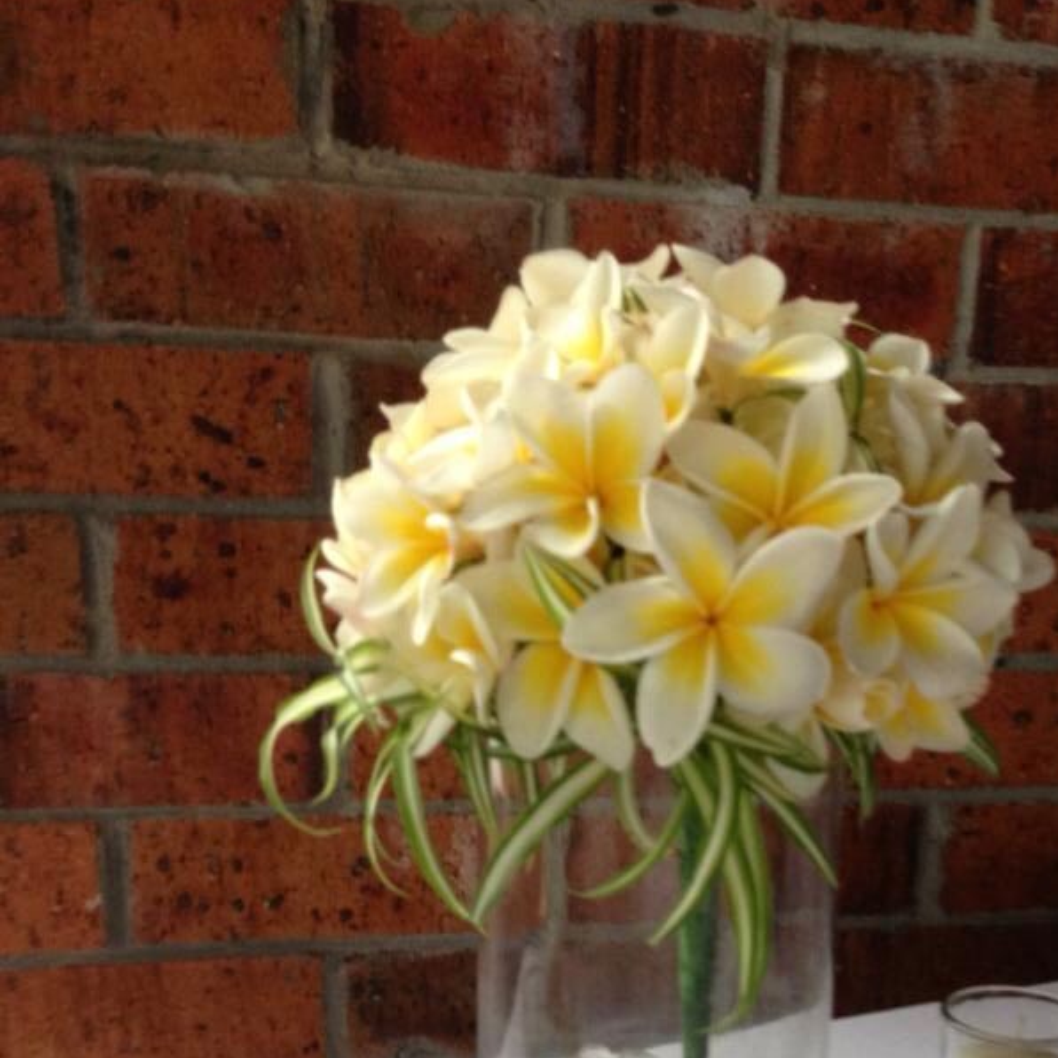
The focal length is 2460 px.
Tell me the distance from the viewpoint to the clear glass vase near (643, 1044). [m] Digits only.

0.919

Tell me the distance from the viewpoint to the red brick near (284, 247). [m] Digits only.

1.096

Tell me the distance from the viewpoint to the flower arrangement near (659, 579). [m] Digits only.

0.760

Tell me the distance from the viewpoint to the spot at pixel (22, 726). [m] Digits only.

1.138

Tell me the distance from the viewpoint to the green flower stem. [m] Digits only.

0.881

